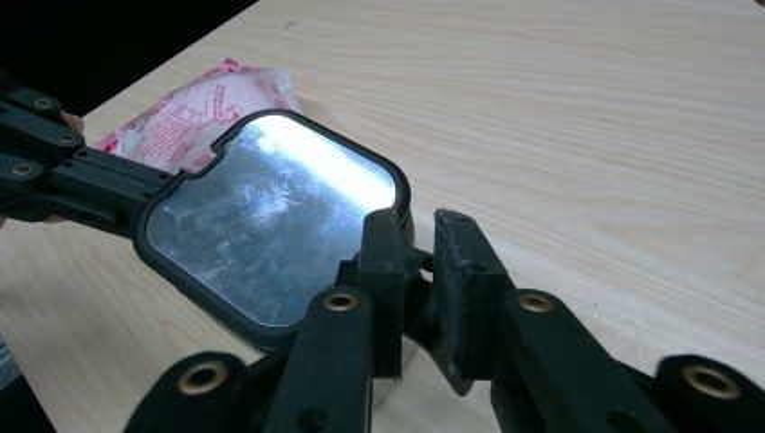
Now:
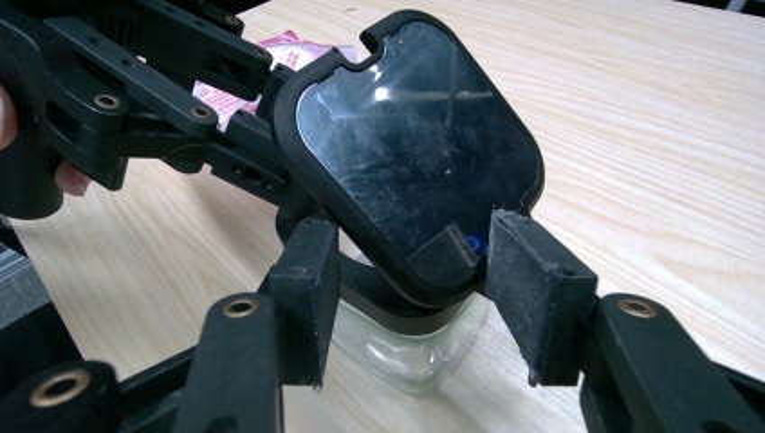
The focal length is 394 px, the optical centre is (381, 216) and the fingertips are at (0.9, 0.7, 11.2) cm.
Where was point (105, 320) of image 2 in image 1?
[70, 380]
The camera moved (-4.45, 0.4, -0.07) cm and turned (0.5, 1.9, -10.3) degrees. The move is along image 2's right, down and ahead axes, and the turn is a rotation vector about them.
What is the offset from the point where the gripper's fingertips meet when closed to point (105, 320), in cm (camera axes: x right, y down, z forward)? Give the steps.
Same point in image 1: (70, 380)
Lens distortion: small
With the camera's turn undone = (70, 380) rotated by (-0.5, -1.9, 10.3) degrees = (21, 327)
Shift in x = 21 - 105 = -84 px
Pixels from centre = 21 - 381 = -360 px
Depth = (focal length * move right - pixels from centre * move ahead) / shift = (394 * (-4.45) - (-360) * (-0.07)) / (-84) = (-1753.3 - 25.2) / (-84) = -1778.5 / (-84) = 21.2 cm
Right of the camera ≈ -15.1 cm
Down from the camera ≈ 5.7 cm
From the fingertips = (right, down, depth) - fingertips = (-15.1, 5.7, 21.2) - (0.9, 0.7, 11.2) = (-16.0, 5.0, 10.0) cm
If I closed now, would that point be between the fingertips? no
